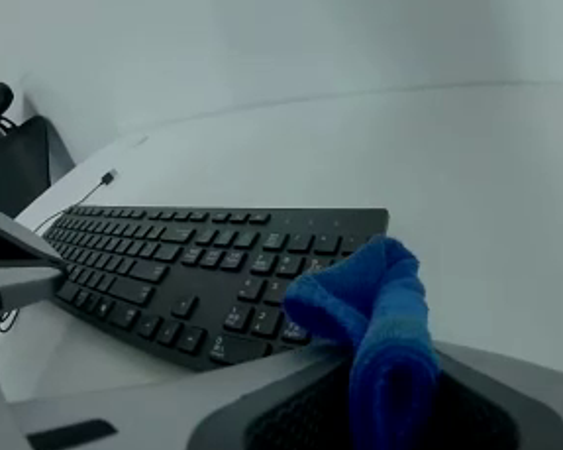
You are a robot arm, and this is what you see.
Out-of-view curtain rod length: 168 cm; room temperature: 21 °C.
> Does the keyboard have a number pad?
Yes, the keyboard has a number pad.
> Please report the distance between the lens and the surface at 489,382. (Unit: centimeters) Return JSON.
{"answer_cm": 5.9}
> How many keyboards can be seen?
There is one keyboard.
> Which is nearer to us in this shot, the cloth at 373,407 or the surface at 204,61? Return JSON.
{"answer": "cloth at 373,407"}
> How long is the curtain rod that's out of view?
The curtain rod is 168 cm long.
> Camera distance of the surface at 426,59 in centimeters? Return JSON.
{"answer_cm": 38.7}
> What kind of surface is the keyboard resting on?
It is resting on a smooth white surface.
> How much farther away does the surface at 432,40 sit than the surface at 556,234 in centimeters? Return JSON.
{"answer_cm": 21.8}
